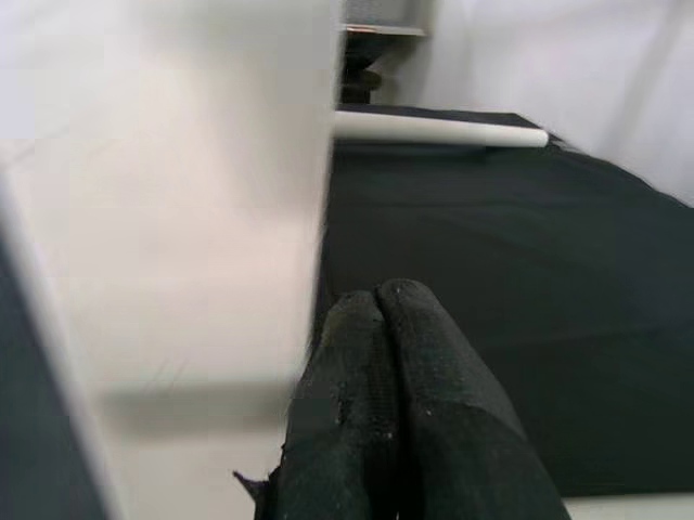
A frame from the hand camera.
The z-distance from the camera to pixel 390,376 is 6.5 centimetres.
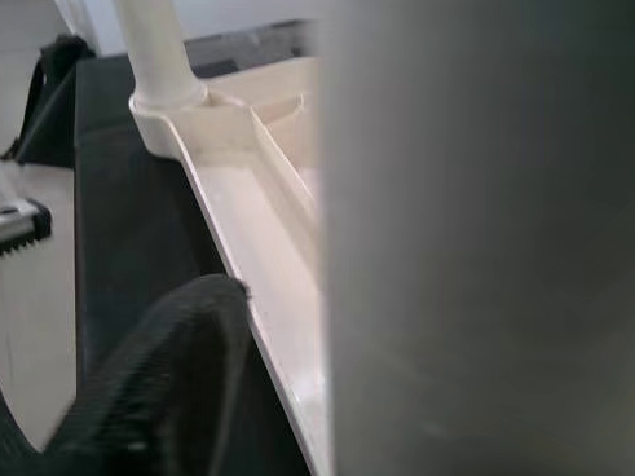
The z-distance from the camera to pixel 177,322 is 7.9 centimetres.
